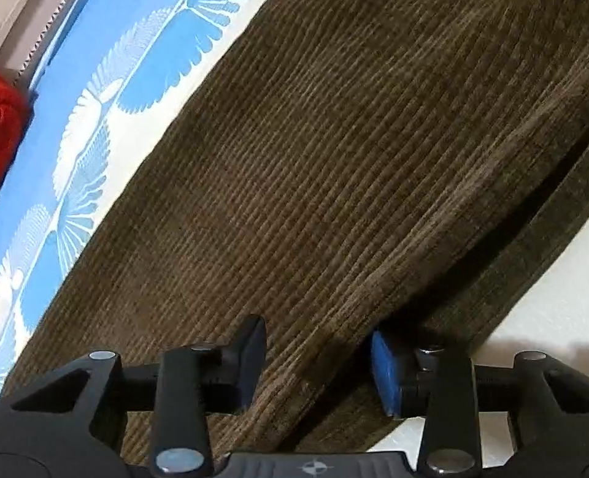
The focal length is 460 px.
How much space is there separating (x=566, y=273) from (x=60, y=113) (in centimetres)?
75.0

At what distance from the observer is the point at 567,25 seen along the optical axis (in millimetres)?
145

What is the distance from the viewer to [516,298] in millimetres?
135

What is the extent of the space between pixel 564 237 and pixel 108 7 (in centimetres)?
82.8

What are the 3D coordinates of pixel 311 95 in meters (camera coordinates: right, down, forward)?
(0.009, -0.073, 0.226)

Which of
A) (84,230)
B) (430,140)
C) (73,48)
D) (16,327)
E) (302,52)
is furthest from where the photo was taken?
(73,48)

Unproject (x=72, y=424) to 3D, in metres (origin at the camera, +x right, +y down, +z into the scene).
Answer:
(-0.036, 0.030, 0.064)

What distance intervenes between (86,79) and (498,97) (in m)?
0.641

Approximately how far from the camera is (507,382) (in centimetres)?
8.5

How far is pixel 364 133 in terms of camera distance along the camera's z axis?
0.198m

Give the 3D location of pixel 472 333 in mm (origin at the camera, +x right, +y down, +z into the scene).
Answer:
(56, 30, 135)

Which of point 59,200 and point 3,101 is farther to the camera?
point 3,101

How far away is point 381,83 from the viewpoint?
200 mm

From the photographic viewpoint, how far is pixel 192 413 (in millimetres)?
72

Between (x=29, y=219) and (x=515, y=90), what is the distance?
2.197 ft

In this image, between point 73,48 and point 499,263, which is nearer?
point 499,263

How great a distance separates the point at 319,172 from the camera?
20.9 cm

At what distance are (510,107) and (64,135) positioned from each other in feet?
2.041

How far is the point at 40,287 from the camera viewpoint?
0.488 metres

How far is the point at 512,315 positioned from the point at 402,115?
0.098m

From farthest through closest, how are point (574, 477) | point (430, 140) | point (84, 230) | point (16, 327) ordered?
point (16, 327) > point (84, 230) > point (430, 140) > point (574, 477)

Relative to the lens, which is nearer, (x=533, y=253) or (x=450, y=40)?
(x=533, y=253)

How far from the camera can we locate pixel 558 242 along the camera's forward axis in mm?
134
